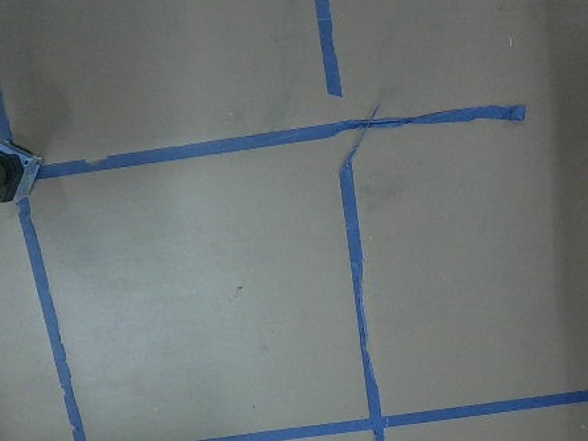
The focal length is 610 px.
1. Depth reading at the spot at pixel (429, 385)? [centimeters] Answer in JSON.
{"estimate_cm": 48.1}
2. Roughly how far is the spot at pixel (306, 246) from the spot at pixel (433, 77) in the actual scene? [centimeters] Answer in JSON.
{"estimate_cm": 15.4}
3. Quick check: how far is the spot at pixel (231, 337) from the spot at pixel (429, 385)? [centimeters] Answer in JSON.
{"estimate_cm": 16.3}
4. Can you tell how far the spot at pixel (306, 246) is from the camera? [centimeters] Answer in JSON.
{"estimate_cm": 46.6}
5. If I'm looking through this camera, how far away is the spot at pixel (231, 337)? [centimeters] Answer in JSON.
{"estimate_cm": 48.1}
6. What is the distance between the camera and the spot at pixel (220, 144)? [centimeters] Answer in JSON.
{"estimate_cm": 45.5}
